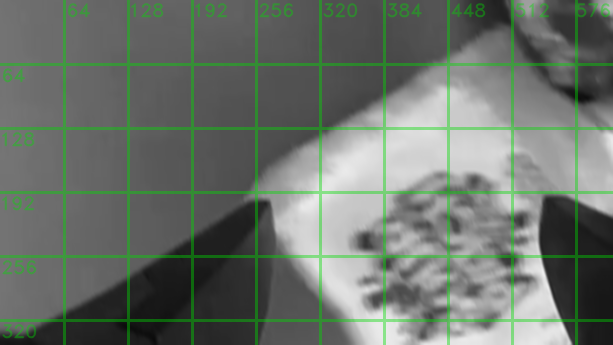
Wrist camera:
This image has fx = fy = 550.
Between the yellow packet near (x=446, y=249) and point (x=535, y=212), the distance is 2 cm.
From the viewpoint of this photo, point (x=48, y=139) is 13 cm away.
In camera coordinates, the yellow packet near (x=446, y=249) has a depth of 12 cm.
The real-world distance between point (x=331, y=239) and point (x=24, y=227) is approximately 7 cm.
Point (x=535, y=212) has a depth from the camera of 12 cm.
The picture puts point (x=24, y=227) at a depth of 13 cm.
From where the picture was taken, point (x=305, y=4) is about 11 cm away.
